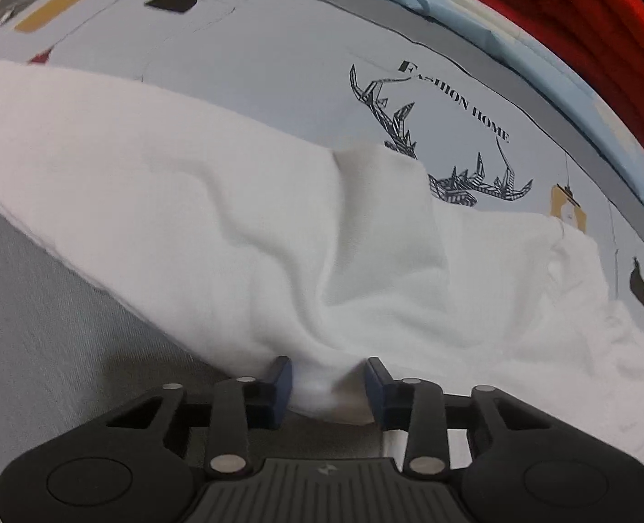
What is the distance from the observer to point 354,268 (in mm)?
165

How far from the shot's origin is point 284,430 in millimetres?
151

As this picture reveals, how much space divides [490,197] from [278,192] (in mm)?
173

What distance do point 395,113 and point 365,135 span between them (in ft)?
0.14

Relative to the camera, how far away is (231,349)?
0.15 metres

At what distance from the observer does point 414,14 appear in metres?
0.34

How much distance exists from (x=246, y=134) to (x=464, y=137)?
0.18 metres

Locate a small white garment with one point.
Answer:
(257, 233)

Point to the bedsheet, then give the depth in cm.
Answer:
(293,69), 24.1 cm

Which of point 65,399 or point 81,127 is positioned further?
point 81,127

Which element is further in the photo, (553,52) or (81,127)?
(553,52)

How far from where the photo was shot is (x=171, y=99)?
20.3 cm

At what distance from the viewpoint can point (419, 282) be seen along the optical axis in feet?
0.56

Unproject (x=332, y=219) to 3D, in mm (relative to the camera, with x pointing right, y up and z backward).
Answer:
(5, 22, -175)

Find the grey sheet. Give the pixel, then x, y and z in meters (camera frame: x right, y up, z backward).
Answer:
(41, 333), at (-0.155, -0.036, -0.137)

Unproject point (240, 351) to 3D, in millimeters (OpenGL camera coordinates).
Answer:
(-38, -41, -151)

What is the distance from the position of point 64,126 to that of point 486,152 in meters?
0.34

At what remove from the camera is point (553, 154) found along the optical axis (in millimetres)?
305

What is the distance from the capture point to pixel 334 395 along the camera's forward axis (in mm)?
148

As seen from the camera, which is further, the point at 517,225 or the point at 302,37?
the point at 302,37
